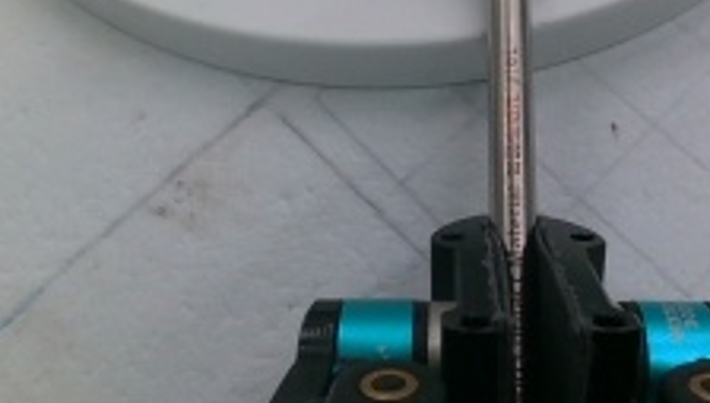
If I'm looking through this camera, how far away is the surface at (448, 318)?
Roughly 7.8cm.
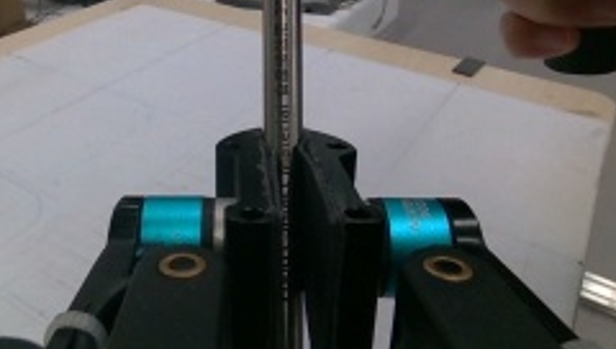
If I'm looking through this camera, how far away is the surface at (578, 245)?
Roughly 35.1cm.
